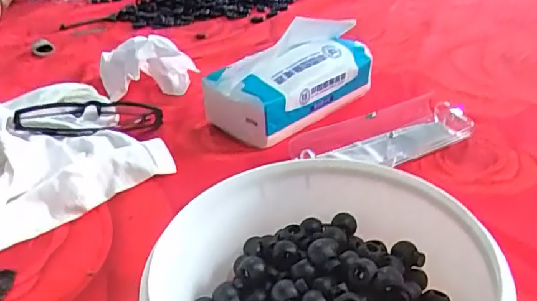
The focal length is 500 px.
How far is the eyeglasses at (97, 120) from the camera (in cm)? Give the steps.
Edges: (13, 117), (163, 117)
True span ≈ 14.2 cm
Span in the image = 163 − 13 = 150 px
Distance = focal length × true span / span in the image = 500 × 14.2 / 150 = 47.3 cm
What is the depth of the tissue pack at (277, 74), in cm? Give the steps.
Edges: (213, 124), (360, 41)
True span ≈ 16.9 cm
Span in the image = √((360 − 213)² + (124 − 41)²) = 169 px
Distance = focal length × true span / span in the image = 500 × 16.9 / 169 = 50.0 cm
